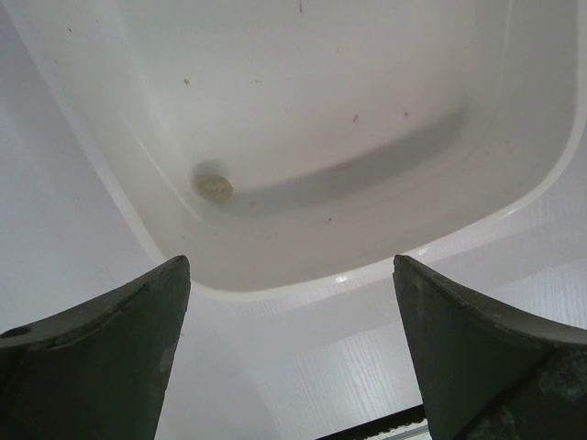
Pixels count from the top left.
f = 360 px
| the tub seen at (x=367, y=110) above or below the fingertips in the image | Above |
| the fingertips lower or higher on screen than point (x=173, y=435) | Higher |
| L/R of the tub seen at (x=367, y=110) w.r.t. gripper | Right |
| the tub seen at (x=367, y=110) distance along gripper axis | 15.3 centimetres |
